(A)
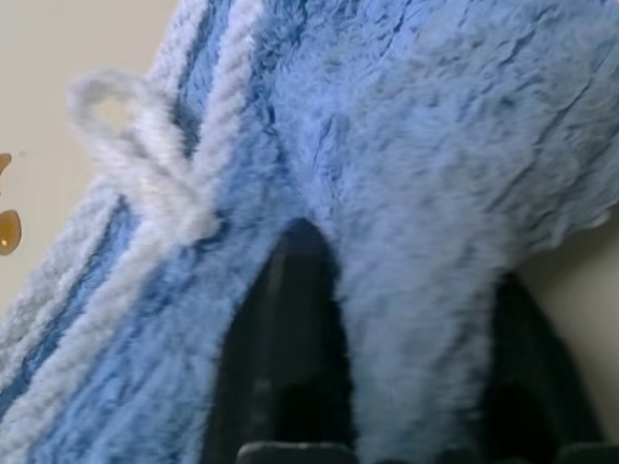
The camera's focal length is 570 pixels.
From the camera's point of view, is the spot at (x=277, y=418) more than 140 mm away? nope
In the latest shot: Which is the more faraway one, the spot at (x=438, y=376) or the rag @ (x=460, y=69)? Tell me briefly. My answer is the rag @ (x=460, y=69).
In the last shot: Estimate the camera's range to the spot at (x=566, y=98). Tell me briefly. About 104 mm.
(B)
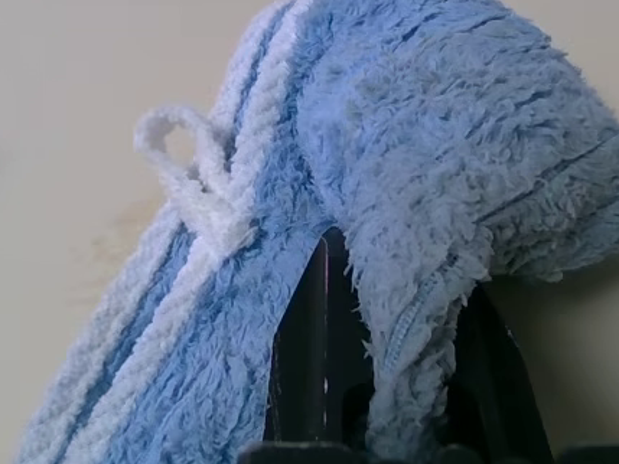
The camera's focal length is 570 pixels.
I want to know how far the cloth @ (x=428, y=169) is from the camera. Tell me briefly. It's roughly 97 mm from the lens.
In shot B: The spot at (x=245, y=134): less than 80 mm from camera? nope
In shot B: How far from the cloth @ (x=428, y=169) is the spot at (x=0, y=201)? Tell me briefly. ~194 mm
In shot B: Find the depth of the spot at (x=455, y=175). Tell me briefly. The camera is 95 mm from the spot at (x=455, y=175).
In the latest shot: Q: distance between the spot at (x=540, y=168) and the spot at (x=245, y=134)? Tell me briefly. The distance is about 64 mm.
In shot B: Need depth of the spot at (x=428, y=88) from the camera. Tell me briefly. I'd say 106 mm.
